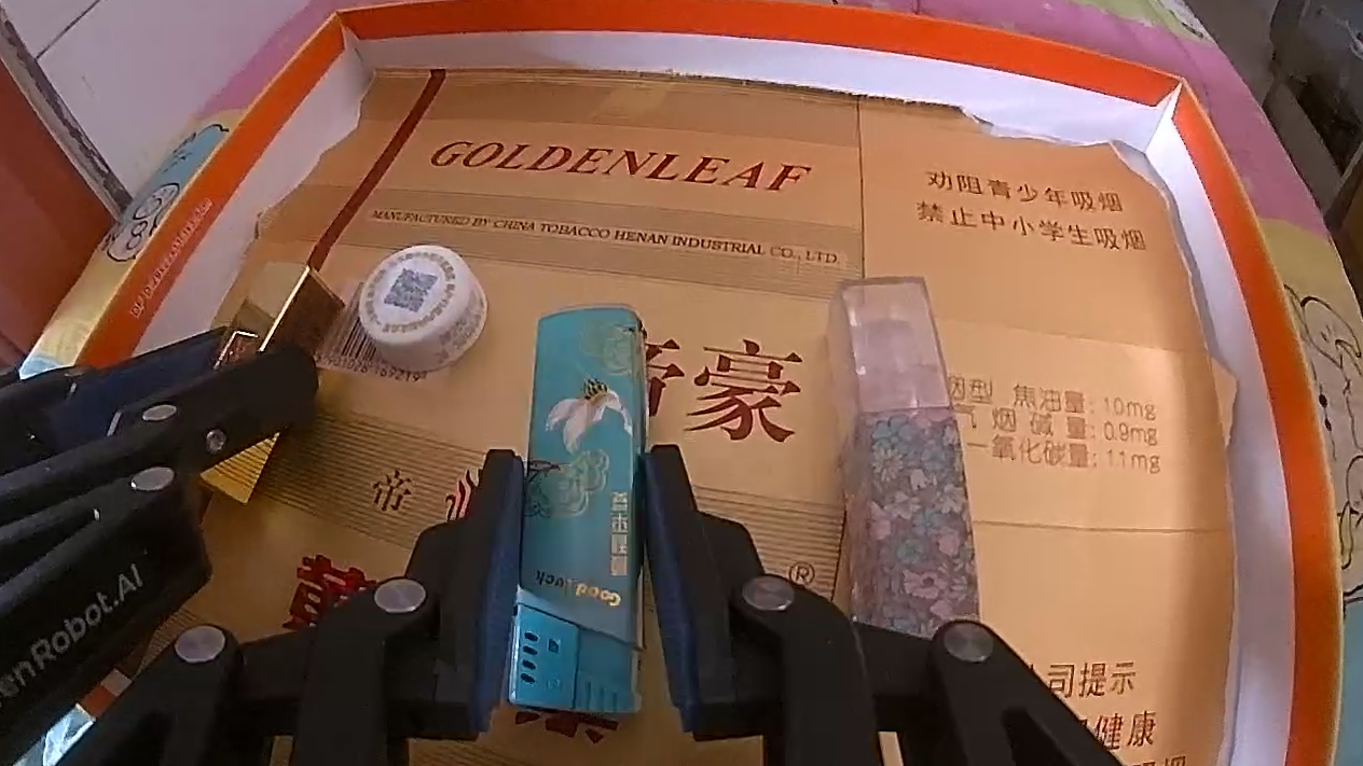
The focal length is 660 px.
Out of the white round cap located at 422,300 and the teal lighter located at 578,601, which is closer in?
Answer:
The teal lighter.
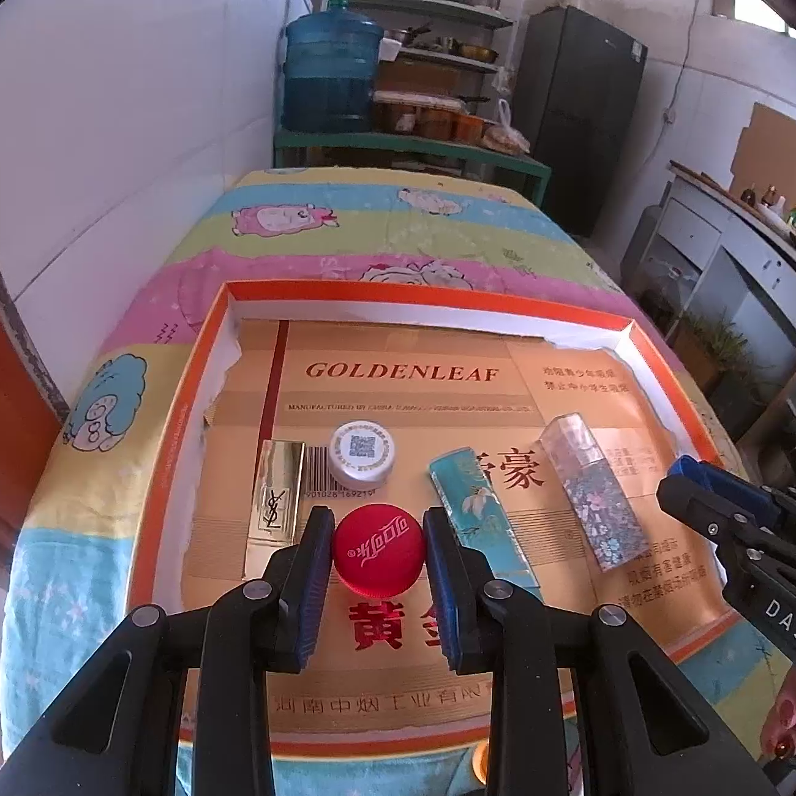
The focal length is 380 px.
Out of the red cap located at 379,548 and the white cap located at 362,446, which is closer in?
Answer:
The red cap.
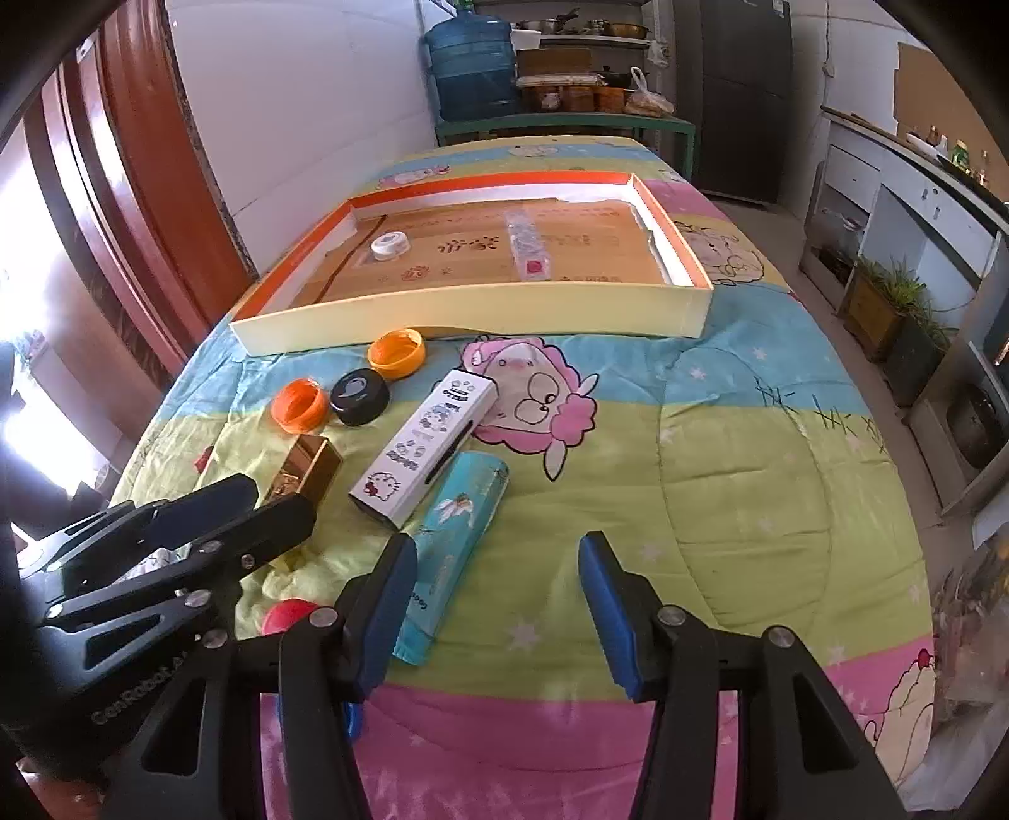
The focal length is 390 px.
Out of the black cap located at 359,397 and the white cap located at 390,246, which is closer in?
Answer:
The black cap.
